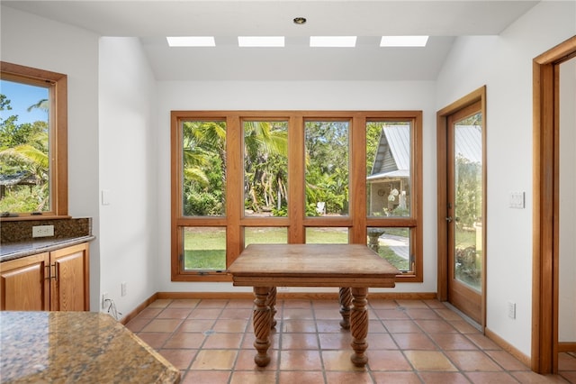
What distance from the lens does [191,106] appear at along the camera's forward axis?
411cm

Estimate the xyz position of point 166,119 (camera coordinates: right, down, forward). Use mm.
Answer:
(-1448, -860, 4113)

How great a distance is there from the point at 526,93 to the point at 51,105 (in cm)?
362

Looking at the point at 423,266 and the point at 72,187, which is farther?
the point at 423,266

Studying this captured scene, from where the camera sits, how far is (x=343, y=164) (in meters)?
4.23

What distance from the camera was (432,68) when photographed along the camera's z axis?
3951 mm

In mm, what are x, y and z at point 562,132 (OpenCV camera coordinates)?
(2132, -466, 2695)

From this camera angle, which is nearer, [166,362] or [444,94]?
[166,362]

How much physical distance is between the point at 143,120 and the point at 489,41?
346 cm

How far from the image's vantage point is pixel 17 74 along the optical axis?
252 centimetres

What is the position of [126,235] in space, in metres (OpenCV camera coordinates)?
(-1.58, 0.43, 3.38)

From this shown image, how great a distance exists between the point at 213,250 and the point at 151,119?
1.70 metres

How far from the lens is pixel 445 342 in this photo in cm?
296

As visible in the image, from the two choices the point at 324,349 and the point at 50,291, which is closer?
the point at 50,291

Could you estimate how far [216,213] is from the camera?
13.9 ft

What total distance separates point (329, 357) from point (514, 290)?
1524 mm

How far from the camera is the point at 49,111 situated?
2715 millimetres

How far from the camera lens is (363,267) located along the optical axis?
2.52 meters

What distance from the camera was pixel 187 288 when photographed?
4.15 meters

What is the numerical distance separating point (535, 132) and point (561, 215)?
0.76 m

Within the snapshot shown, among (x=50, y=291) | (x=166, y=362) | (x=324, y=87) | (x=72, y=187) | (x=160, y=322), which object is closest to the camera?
(x=166, y=362)

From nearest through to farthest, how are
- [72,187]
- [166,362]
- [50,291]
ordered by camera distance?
[166,362], [50,291], [72,187]

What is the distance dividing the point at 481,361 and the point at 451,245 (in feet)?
4.98
